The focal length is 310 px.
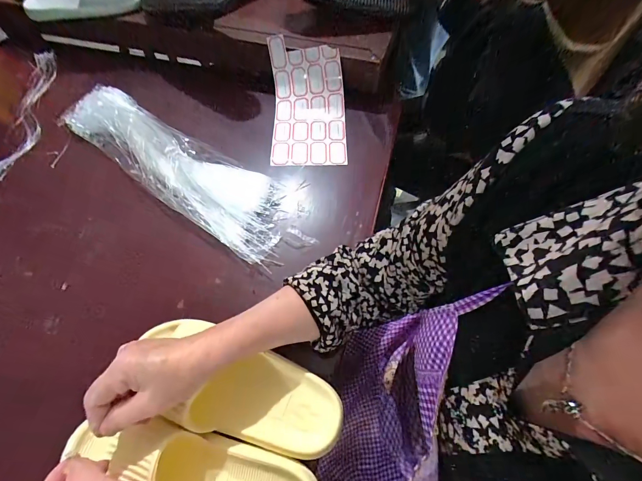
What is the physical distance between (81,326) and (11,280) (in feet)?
0.444

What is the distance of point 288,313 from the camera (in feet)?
1.122

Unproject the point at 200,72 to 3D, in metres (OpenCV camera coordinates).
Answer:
(-0.267, -0.372, 0.694)

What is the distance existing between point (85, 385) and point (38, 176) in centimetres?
38.6

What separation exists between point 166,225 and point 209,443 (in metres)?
0.323

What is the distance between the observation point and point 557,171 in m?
0.223

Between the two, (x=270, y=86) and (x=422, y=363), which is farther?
(x=270, y=86)

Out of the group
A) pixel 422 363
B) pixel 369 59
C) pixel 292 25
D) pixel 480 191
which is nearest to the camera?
pixel 480 191

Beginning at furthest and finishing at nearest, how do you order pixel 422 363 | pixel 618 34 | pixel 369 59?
pixel 369 59 → pixel 618 34 → pixel 422 363

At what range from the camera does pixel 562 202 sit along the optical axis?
23.2 centimetres

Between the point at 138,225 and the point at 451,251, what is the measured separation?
48.3cm

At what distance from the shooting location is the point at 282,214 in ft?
1.639

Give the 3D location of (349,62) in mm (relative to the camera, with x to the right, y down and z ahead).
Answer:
(54, -339, 598)

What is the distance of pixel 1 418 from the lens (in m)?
0.413

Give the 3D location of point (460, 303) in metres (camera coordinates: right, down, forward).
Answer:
(0.117, 0.053, 0.264)

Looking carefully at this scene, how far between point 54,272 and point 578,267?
25.36 inches

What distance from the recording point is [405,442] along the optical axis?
0.451m

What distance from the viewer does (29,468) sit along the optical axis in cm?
39.3

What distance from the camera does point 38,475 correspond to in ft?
1.290

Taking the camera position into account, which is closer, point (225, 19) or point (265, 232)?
point (265, 232)

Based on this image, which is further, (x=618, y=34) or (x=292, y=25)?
(x=292, y=25)

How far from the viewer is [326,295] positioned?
0.352 meters

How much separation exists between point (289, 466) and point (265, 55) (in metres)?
0.658
